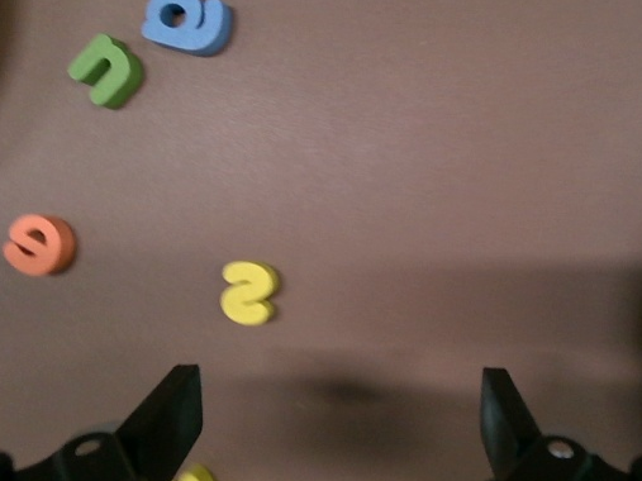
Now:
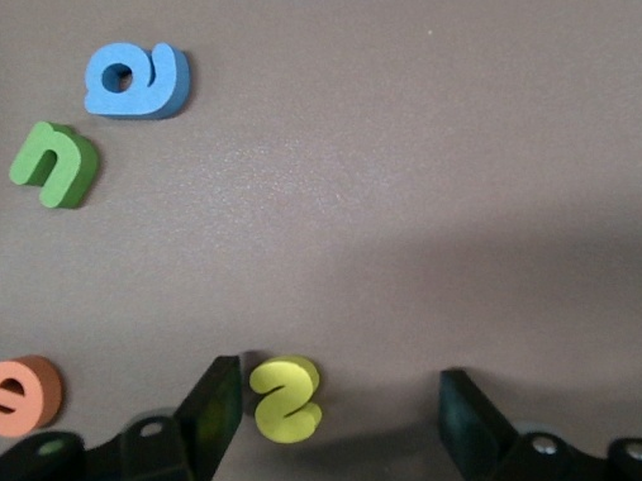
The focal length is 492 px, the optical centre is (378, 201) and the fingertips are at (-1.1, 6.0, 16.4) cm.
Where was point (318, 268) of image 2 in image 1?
[295, 202]
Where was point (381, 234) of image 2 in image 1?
[349, 187]
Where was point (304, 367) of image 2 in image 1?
[267, 271]
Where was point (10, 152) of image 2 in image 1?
[71, 51]
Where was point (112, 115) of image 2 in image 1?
[161, 44]
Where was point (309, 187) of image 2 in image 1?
[302, 138]
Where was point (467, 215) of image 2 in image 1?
[417, 188]
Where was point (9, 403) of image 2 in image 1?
[32, 248]
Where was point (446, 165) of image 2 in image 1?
[411, 147]
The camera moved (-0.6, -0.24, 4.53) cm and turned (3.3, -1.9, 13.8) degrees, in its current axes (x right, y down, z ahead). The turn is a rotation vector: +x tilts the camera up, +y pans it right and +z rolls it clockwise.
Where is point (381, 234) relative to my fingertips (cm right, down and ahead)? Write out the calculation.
Same point in image 1: (349, 187)
Lens distortion: small
Corrected for the turn = (349, 187) rotated by (-3.3, 1.9, -13.8) degrees = (366, 220)
Disparity in x = 366 − 381 = -15 px
Pixels from centre = 366 − 378 = -12 px
Depth = (focal length × move right − pixels from centre × move ahead) / disparity = (492 × (-0.6) − (-12) × 4.53) / (-15) = (-295.2 − (-54.36)) / (-15) = -240.84 / (-15) = 16.1 cm
Right of the camera = (x − centre x) × depth / focal length = (381 − 378) × 16.1 / 492 = 0.1 cm
Down from the camera = (y − centre y) × depth / focal length = (234 − 201) × 16.1 / 492 = 1.1 cm
Offset = (right, down, depth) − fingertips = (0.1, 1.1, 16.1) − (-1.1, 6.0, 16.4) = (1.2, -4.9, -0.3) cm
If I closed now, would that point be between the fingertips? no
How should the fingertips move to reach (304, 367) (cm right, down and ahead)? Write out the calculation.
Same point in image 1: (267, 271)
Lens distortion: small
Corrected for the turn = (267, 271) rotated by (-3.3, 1.9, -13.8) degrees = (306, 322)
Disparity in y = 322 − 367 = -45 px
Pixels from centre = 322 − 201 = 121 px
Depth = (focal length × move down − pixels from centre × move ahead) / disparity = (492 × (-0.24) − 121 × 4.53) / (-45) = (-118.08 − 548.13) / (-45) = -666.21 / (-45) = 14.8 cm
Right of the camera = (x − centre x) × depth / focal length = (304 − 378) × 14.8 / 492 = -2.2 cm
Down from the camera = (y − centre y) × depth / focal length = (367 − 201) × 14.8 / 492 = 5.0 cm
Offset = (right, down, depth) − fingertips = (-2.2, 5.0, 14.8) − (-1.1, 6.0, 16.4) = (-1.1, -1.0, -1.6) cm
If I closed now, would that point be between the fingertips? maybe
